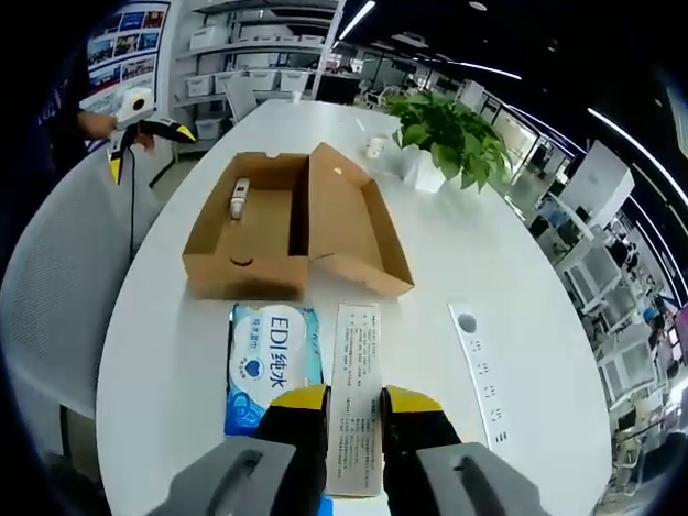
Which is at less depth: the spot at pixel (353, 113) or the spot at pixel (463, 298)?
the spot at pixel (463, 298)
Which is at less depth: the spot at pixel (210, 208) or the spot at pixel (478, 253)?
the spot at pixel (210, 208)
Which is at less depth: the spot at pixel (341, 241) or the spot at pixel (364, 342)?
the spot at pixel (364, 342)
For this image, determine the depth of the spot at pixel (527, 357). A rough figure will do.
approx. 33 cm
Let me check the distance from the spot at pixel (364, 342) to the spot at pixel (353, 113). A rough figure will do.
approx. 145 cm
